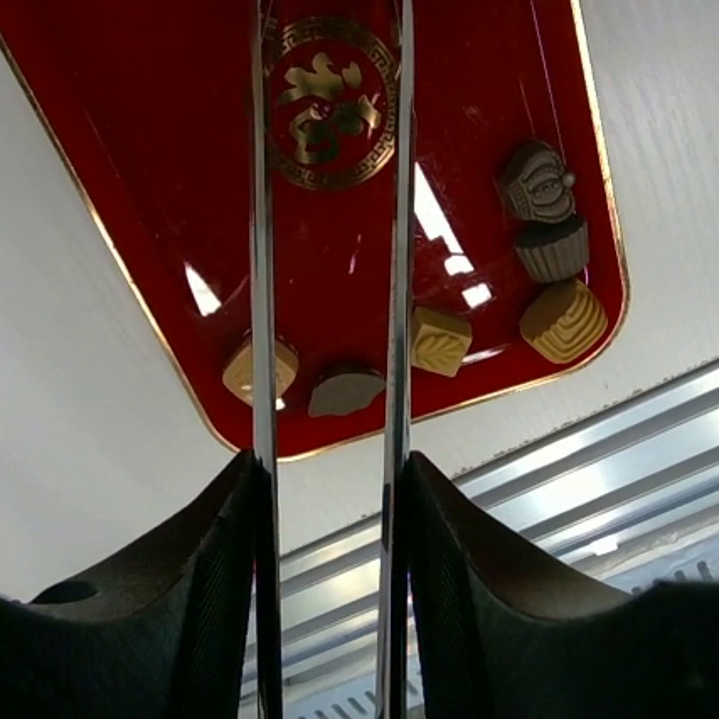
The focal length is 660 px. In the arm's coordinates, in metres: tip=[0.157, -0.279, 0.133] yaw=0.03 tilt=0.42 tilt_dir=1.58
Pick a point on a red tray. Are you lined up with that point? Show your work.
Red tray: at (135, 74)
Spot straight below the gripper: (329, 301)
Error right in the picture ~ -0.064 m
Error up in the picture ~ 0.080 m
Picture right, in the arm's axes = (cos(yaw), sin(yaw)) = (cos(0.03), sin(0.03)) = (1.000, 0.030)
Picture up, in the arm's axes = (-sin(yaw), cos(yaw)) = (-0.030, 1.000)
Move = error right * picture right + error up * picture up = -0.064 * (1.000, 0.030) + 0.080 * (-0.030, 1.000) = (-0.066, 0.078) m
New position = tip + move = (0.157, -0.279) + (-0.066, 0.078) = (0.091, -0.201) m
Distance to move = sqrt((-0.066)**2 + 0.078**2) = 0.102 m
Lined up (within 0.02 m)? 0.102 >= 0.02, so no
